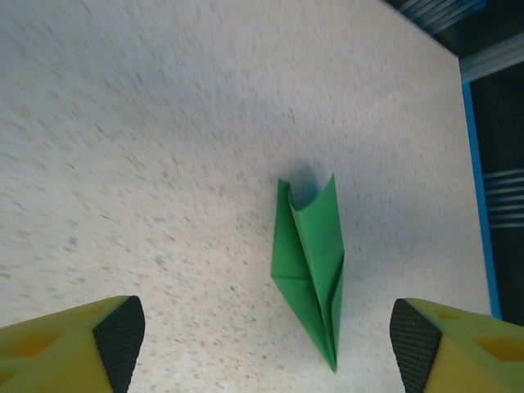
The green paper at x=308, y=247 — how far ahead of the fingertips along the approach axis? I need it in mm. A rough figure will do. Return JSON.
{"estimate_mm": 181}

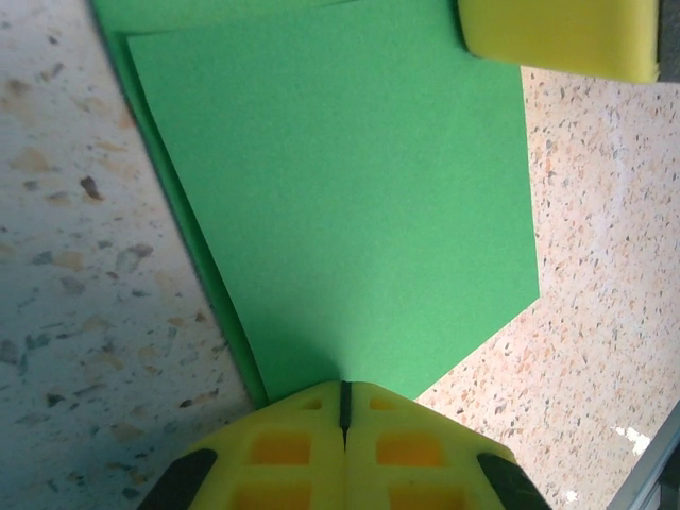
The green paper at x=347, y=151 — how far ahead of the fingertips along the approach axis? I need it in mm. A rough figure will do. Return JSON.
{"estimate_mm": 18}

